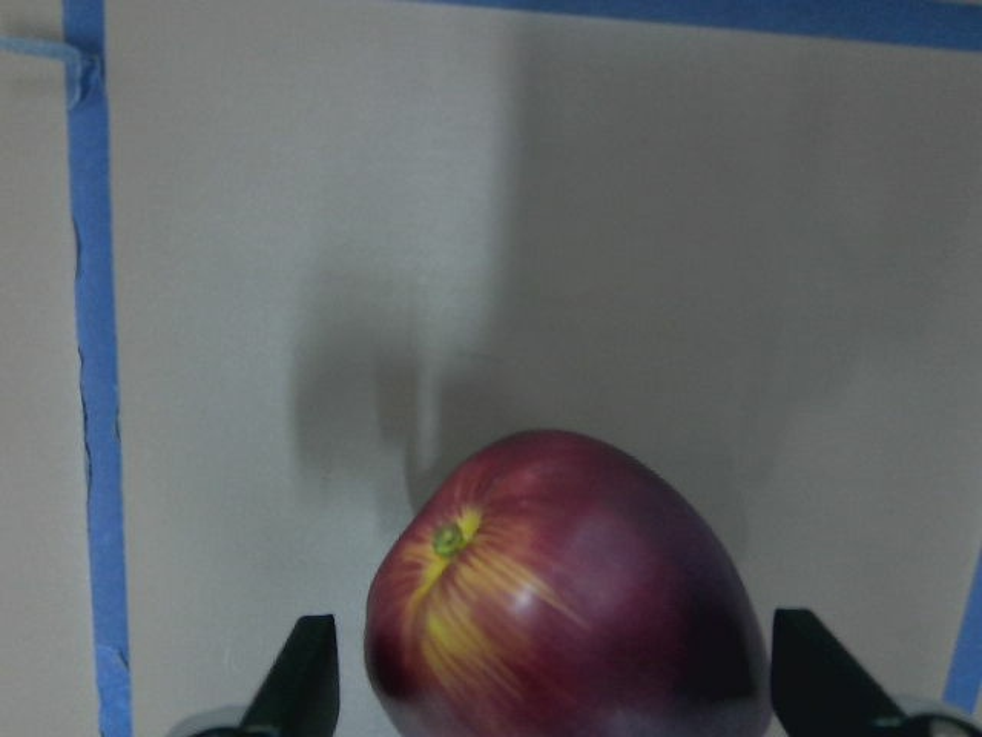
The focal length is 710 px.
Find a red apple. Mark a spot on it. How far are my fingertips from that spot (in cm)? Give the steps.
Where the fingertips would meet: at (550, 626), depth: about 16.0 cm
Red apple: at (557, 598), depth: about 12.7 cm
Ahead = object depth - fingertip depth = 12.7 - 16.0 = -3.3 cm
Right of the fingertips: about -0.1 cm
Down from the fingertips: about -1.7 cm
Straight-line distance = sqrt(ahead^2 + right^2 + down^2) = sqrt((-3.3)^2 + (-0.1)^2 + (-1.7)^2) = 3.7 cm
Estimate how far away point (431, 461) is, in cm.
18.3
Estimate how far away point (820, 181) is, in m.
0.165
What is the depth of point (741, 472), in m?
0.183
